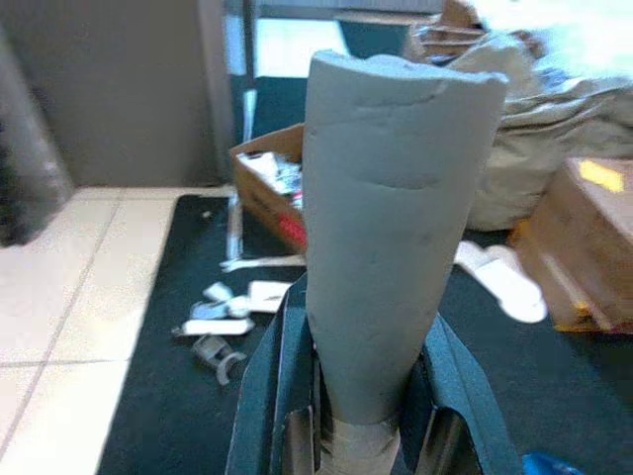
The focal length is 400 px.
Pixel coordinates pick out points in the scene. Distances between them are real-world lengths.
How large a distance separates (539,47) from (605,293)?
805 millimetres

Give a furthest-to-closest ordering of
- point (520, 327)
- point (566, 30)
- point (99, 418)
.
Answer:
point (566, 30) → point (520, 327) → point (99, 418)

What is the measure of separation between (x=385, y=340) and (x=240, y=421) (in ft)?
0.089

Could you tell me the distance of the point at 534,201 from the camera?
1082 mm

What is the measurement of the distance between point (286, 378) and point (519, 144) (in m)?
1.122

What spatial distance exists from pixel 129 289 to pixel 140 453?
16.08 inches

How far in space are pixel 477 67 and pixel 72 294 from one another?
1.192 m

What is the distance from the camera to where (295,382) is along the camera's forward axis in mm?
66

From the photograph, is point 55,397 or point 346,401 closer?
point 346,401

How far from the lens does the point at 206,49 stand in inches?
40.43

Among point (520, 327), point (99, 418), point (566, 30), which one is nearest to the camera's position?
point (99, 418)

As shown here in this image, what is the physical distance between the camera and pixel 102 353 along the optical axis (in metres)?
0.893

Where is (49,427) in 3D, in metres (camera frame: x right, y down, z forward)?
(-0.518, 0.378, 0.778)

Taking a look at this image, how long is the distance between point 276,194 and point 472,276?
0.577 m

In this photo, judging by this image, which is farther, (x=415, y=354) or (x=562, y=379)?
(x=562, y=379)

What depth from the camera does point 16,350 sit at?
88.4 centimetres

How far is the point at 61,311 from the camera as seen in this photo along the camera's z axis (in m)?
0.959

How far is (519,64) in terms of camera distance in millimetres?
1075

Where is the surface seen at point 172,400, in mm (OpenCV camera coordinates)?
(-296, 344, 823)

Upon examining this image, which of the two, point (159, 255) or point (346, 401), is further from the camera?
point (159, 255)

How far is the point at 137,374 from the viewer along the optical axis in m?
0.858

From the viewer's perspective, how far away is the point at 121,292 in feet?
3.310

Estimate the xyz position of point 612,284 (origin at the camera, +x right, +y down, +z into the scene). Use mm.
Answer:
(639, 109, 856)
